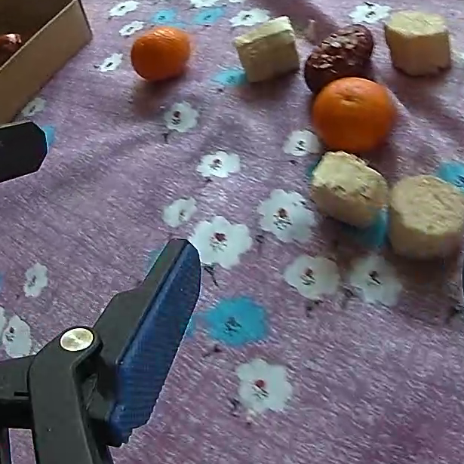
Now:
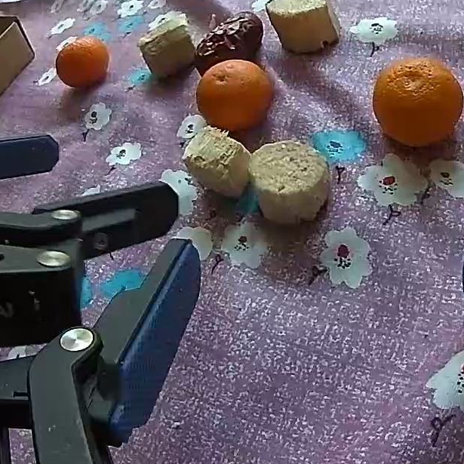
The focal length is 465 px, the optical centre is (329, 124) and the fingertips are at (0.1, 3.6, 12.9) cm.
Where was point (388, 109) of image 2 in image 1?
out of view
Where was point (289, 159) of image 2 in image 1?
[432, 196]
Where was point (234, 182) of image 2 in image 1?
[371, 215]
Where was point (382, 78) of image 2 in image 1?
out of view
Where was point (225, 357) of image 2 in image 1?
[363, 399]
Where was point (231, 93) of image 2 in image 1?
[361, 115]
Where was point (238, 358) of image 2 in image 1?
[378, 400]
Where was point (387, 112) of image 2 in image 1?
out of view
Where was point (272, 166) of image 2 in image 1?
[417, 202]
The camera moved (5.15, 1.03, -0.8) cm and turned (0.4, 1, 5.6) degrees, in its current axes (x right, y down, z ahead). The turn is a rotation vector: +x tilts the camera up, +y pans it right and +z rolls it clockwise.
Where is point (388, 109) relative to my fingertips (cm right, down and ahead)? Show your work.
In image 1: out of view, so can't triangulate
Depth by eye ≈ 17.6 cm
Right of the camera = (x - centre x) × depth / focal length = (388 - 329) × 17.6 / 465 = 2.2 cm
Down from the camera = (y - centre y) × depth / focal length = (109 - 124) × 17.6 / 465 = -0.6 cm
From the fingertips = (right, down, depth) - fingertips = (2.2, -0.6, 17.6) - (0.1, 3.6, 12.9) = (2.1, -4.2, 4.7) cm
If I closed now, would that point be between the fingertips? no
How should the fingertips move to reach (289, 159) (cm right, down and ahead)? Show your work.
In image 1: (432, 196)
Lens distortion: small
With the camera's turn undone = (432, 196) rotated by (-0.4, -1, -5.6) degrees = (430, 189)
Disparity in x = 430 - 289 = 141 px
Pixels from centre = 430 - 329 = 101 px
Depth = (focal length × move right - pixels from centre × move ahead) / disparity = (465 × 5.15 - 101 × (-0.8)) / 141 = (2394.75 - (-80.8)) / 141 = 2475.55 / 141 = 17.6 cm
Right of the camera = (x - centre x) × depth / focal length = (289 - 329) × 17.6 / 465 = -1.5 cm
Down from the camera = (y - centre y) × depth / focal length = (159 - 124) × 17.6 / 465 = 1.3 cm
From the fingertips = (right, down, depth) - fingertips = (-1.5, 1.3, 17.6) - (0.1, 3.6, 12.9) = (-1.6, -2.3, 4.7) cm
If I closed now, would that point be between the fingertips? no
